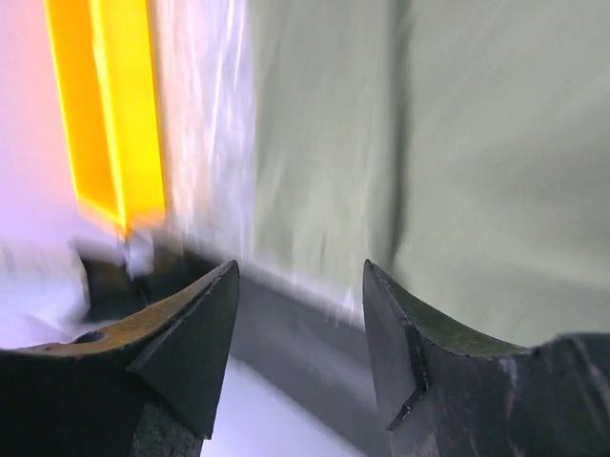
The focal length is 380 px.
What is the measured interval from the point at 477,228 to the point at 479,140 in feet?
0.16

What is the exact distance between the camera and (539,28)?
0.17 meters

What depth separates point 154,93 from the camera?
48.6cm

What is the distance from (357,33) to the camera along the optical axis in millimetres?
248

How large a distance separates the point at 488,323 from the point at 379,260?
0.08 meters

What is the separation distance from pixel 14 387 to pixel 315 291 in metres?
0.29

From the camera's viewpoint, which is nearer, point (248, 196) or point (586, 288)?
point (586, 288)

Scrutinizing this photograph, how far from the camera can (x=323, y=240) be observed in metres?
0.31

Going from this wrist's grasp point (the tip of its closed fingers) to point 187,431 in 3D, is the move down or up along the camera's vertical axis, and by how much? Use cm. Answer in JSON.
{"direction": "down", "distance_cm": 3.2}

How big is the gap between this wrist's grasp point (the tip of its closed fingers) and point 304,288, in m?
0.19

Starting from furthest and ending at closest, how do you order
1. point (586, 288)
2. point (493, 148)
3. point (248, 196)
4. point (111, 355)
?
point (248, 196)
point (493, 148)
point (586, 288)
point (111, 355)

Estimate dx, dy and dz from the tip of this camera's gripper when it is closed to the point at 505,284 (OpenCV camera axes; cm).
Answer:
(11.3, 1.4, 5.8)

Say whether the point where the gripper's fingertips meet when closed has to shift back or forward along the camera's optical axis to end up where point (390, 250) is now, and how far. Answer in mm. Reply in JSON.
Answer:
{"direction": "forward", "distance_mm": 111}

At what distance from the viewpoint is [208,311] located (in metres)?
0.11

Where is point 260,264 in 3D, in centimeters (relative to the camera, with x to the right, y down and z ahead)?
(-5.2, 3.8, 37.9)

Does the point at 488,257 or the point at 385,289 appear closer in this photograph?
the point at 385,289

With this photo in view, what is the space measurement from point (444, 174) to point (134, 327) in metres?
0.19

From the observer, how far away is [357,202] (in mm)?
274

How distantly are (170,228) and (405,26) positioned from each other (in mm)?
416

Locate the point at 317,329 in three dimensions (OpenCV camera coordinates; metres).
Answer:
(0.005, 0.091, 0.329)

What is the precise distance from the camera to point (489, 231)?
0.685 ft

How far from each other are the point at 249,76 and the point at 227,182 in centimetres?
11.2

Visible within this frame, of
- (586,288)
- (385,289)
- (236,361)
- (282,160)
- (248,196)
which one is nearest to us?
(385,289)

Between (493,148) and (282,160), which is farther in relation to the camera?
(282,160)

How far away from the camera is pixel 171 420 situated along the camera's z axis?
0.08 m

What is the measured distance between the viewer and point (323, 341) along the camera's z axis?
325 millimetres

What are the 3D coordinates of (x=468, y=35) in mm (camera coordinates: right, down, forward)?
(83, -102, 198)
